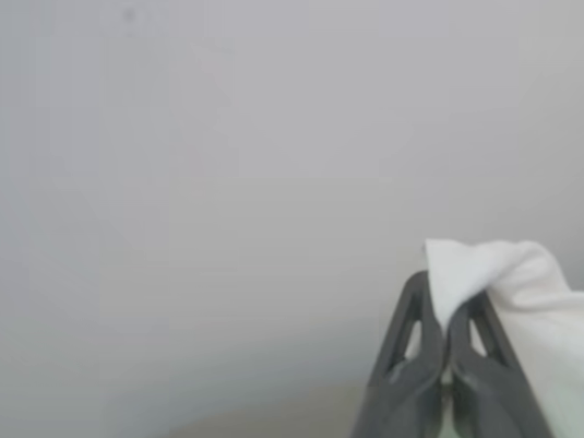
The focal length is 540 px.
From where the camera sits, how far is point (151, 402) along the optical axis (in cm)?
68.5

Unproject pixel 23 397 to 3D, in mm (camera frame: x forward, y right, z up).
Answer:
(663, -276, -189)

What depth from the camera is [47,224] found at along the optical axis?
0.53 m

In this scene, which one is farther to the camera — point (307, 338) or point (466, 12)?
point (307, 338)

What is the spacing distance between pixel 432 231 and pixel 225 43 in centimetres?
27.3

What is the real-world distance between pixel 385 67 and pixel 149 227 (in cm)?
26.0

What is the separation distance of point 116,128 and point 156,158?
39mm

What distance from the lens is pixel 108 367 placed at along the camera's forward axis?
2.122 ft

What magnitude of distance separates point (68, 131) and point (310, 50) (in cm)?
19.9

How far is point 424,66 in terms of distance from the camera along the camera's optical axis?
445 mm

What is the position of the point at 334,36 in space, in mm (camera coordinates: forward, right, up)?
(430, 33, 145)

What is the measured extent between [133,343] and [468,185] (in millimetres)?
388

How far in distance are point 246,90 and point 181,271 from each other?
0.20 m

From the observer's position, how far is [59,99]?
46.0cm

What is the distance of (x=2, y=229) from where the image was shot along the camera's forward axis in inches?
20.91

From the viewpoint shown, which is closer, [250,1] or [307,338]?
[250,1]

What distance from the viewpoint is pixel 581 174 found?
0.52 meters

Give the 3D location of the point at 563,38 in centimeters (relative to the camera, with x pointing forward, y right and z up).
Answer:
(42.7, 23.5, 16.1)

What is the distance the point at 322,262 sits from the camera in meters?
0.58

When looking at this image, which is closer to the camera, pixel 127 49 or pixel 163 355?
pixel 127 49

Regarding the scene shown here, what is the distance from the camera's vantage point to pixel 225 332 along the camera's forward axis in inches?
24.78
